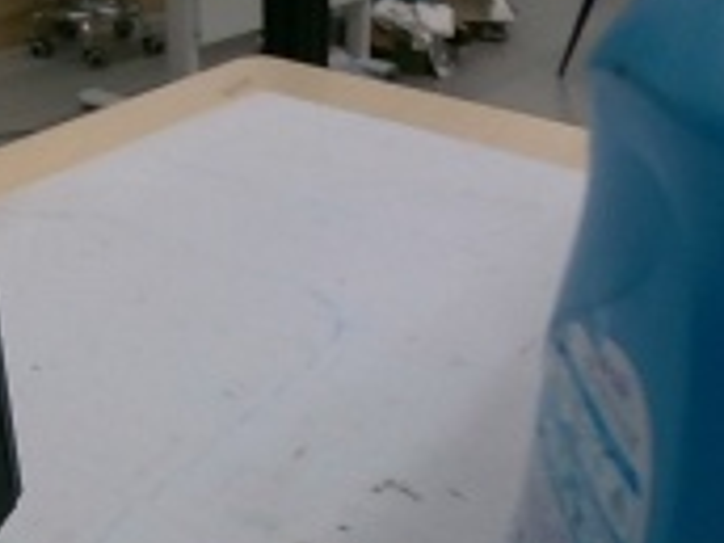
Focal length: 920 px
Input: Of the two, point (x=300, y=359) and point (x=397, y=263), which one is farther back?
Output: point (x=397, y=263)
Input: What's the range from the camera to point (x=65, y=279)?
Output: roughly 384 mm
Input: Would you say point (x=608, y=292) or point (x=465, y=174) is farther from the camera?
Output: point (x=465, y=174)
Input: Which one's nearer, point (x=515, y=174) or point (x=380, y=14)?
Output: point (x=515, y=174)
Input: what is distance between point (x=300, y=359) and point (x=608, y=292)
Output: roughly 206 mm
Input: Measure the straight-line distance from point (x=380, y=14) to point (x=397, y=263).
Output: roughly 2675 mm
